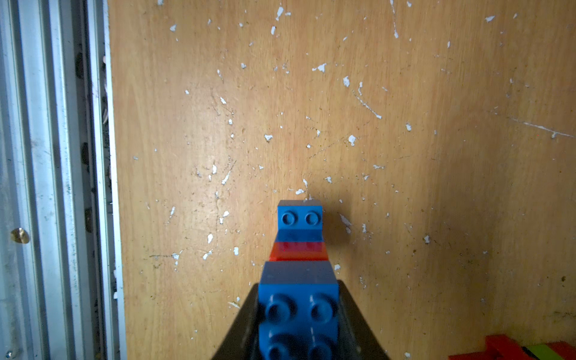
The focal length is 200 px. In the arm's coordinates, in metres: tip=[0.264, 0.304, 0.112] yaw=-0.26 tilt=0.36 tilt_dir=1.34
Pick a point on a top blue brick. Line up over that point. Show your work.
Top blue brick: at (298, 214)
Going straight down, the gripper lands at: (292, 293)
Error right in the image: about 0.004 m
Error up in the image: about 0.025 m
Image right, in the arm's axes = (cos(yaw), sin(yaw)) = (cos(-0.26), sin(-0.26)) = (0.966, -0.257)
Image up, in the arm's axes = (-sin(yaw), cos(yaw)) = (0.257, 0.966)
Move = error right * image right + error up * image up = 0.004 * (0.966, -0.257) + 0.025 * (0.257, 0.966) = (0.010, 0.023) m
New position = tip + move = (0.264, 0.304) + (0.010, 0.023) = (0.274, 0.327) m
Length of the move = sqrt(0.010^2 + 0.023^2) = 0.025 m
Lined up already (within 0.02 m)? 0.025 >= 0.02, so no
